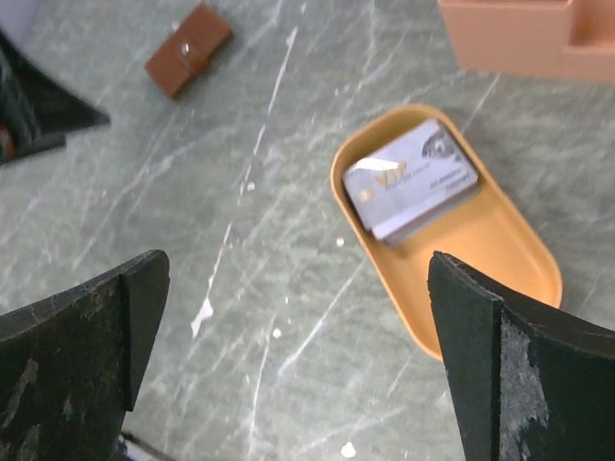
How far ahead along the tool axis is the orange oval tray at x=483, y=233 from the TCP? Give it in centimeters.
Roughly 12 cm.
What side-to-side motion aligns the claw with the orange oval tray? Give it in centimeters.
Right: 13 cm.
